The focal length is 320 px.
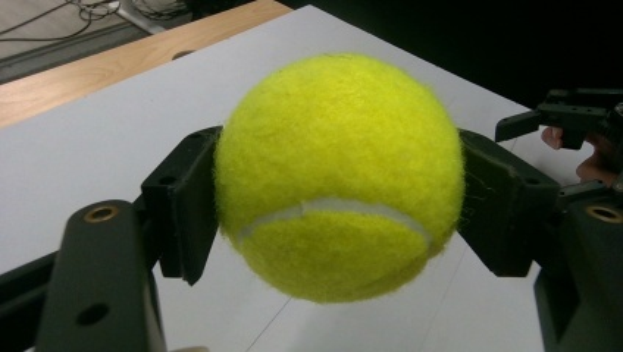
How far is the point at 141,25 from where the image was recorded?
1.709 metres

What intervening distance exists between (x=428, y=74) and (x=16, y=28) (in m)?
2.043

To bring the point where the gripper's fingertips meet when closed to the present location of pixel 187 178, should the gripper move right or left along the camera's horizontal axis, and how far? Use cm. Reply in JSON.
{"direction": "left", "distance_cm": 3.5}

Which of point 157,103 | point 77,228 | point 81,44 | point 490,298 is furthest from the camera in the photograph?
point 81,44

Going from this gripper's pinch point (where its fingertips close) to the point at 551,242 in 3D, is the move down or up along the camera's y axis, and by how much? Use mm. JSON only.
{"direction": "down", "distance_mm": 20}

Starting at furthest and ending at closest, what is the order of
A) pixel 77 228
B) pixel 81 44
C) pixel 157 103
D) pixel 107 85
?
pixel 81 44
pixel 107 85
pixel 157 103
pixel 77 228

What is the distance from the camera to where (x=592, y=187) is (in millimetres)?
243

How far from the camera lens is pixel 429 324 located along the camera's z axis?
0.769ft

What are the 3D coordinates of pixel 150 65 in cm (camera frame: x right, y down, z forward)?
(-21.6, -14.9, 42.5)

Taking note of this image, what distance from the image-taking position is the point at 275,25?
19.69 inches

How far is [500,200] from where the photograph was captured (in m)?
0.082

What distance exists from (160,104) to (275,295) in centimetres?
24.1

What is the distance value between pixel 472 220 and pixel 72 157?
32.2cm

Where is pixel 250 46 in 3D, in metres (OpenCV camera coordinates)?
(-0.086, -0.183, 0.447)

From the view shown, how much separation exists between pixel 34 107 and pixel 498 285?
0.493 meters

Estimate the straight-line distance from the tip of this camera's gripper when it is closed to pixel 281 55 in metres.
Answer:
0.378

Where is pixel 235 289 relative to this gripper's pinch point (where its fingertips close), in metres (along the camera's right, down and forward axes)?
(-0.059, 0.086, 0.121)

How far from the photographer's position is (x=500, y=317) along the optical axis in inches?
9.73

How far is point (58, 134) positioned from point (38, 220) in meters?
0.099

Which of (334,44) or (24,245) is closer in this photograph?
(24,245)

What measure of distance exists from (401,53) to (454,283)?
0.379 meters

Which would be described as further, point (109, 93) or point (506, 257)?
point (109, 93)

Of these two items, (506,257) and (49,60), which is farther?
(49,60)

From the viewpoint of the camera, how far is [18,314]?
64 millimetres

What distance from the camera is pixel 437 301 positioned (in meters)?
0.248

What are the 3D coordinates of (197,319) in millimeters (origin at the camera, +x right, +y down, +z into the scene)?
(-76, 95, 212)

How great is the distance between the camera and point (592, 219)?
0.067m
